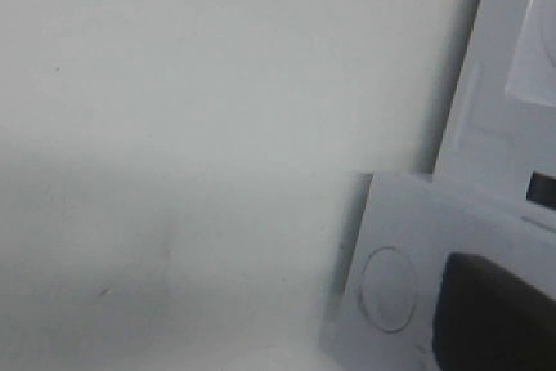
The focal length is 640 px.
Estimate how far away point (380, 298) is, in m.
0.29
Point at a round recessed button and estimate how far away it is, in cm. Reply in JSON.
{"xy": [388, 284], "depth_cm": 28.3}
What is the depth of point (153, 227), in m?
0.29
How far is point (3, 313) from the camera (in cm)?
27.3
